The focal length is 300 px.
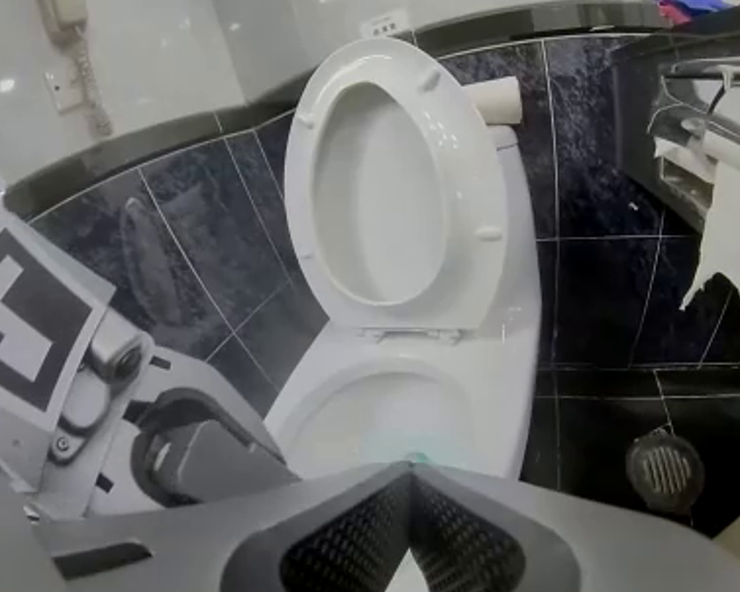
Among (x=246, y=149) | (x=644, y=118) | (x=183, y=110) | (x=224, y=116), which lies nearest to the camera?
(x=644, y=118)

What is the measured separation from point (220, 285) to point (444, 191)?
21.07 inches

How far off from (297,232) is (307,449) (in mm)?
364

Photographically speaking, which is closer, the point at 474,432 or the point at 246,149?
the point at 474,432

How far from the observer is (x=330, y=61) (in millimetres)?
372

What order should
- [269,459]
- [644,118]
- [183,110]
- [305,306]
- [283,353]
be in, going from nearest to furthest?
[269,459] < [644,118] < [183,110] < [283,353] < [305,306]

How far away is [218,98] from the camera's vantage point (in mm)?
612

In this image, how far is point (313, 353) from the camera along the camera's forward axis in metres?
0.56

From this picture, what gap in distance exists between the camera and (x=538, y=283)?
0.49 m

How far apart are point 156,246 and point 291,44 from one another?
0.51m

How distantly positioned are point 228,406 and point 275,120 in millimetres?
728

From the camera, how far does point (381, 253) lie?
19.01 inches

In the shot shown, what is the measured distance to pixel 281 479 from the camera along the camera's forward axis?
165 mm

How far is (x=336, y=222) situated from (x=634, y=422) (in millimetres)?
837

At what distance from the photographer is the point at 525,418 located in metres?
0.31

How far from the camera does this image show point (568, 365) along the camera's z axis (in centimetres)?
73.1

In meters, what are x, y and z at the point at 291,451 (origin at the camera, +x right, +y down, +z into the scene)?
(-0.128, 0.243, 0.429)

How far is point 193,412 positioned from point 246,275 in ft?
1.95

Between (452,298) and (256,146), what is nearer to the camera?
(452,298)

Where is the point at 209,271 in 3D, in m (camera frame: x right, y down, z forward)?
(-0.353, -0.055, 0.620)

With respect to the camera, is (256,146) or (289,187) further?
(256,146)

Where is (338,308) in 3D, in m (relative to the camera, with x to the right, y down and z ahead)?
(-0.055, 0.022, 0.513)

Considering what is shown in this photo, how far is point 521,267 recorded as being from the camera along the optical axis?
468 mm
